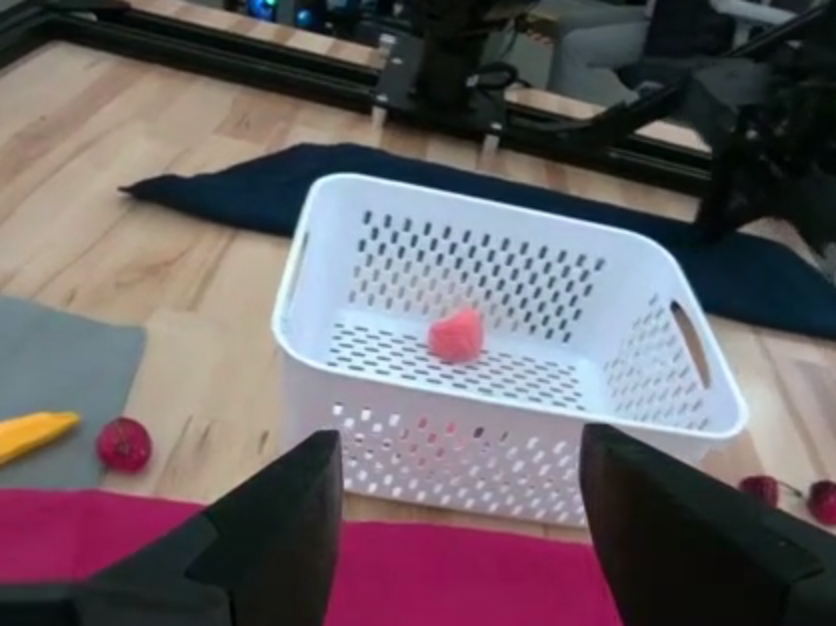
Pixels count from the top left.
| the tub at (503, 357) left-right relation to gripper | right |
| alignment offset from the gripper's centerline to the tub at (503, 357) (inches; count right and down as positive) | 2.0, 3.3 |
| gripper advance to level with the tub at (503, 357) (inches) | 10.4 |
